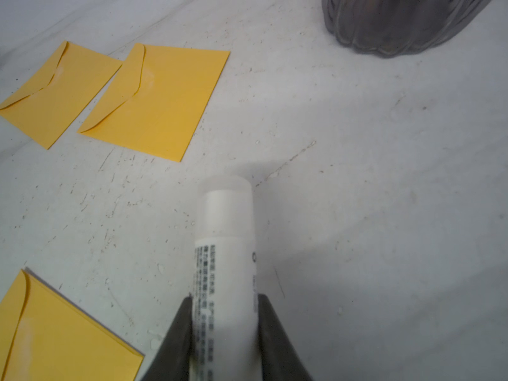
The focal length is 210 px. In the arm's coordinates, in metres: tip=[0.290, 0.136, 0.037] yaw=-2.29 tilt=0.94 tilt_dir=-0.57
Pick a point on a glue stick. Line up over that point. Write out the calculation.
Glue stick: pixel (224, 251)
Going straight down, the gripper lands at: (224, 308)
Offset right in the picture ≈ 0.005 m
Offset up in the picture ≈ 0.018 m
Picture right, in the arm's axes = (cos(yaw), sin(yaw)) = (cos(-2.29), sin(-2.29)) = (-0.659, -0.752)
Picture up, in the arm's axes = (-sin(yaw), cos(yaw)) = (0.752, -0.659)
Move = offset right × picture right + offset up × picture up = 0.005 × (-0.659, -0.752) + 0.018 × (0.752, -0.659) = (0.010, -0.016) m
Target = tip + move = (0.290, 0.136) + (0.010, -0.016) = (0.300, 0.120) m
Length of the move = √(0.010² + (-0.016)²) = 0.019 m
Lined up before moving (within 0.02 m)? 0.019 < 0.02, so yes
